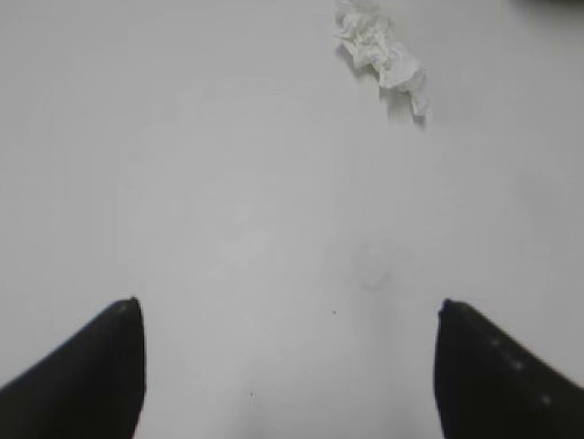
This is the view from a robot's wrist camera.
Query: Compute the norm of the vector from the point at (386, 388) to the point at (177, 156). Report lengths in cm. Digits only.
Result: 18.0
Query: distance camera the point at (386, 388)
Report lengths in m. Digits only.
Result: 0.305
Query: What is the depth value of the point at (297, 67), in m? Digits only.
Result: 0.366
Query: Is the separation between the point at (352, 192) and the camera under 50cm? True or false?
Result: True
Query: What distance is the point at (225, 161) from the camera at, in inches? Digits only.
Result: 13.6
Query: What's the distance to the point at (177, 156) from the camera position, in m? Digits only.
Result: 0.346
